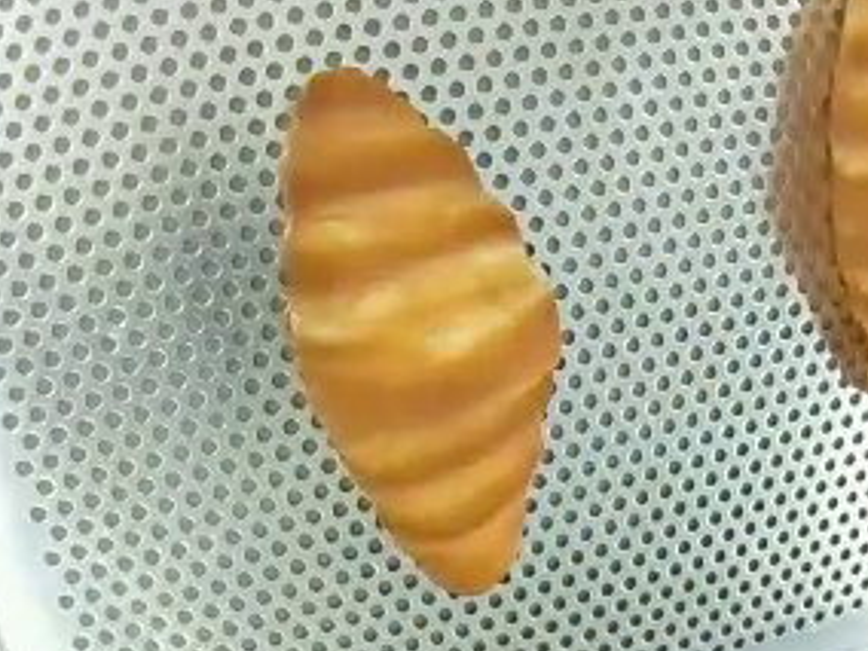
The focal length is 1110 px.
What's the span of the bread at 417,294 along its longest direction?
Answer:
12.7 centimetres
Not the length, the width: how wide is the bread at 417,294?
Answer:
6.6 centimetres
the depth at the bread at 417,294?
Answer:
26.5 centimetres
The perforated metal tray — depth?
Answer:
26.5 centimetres
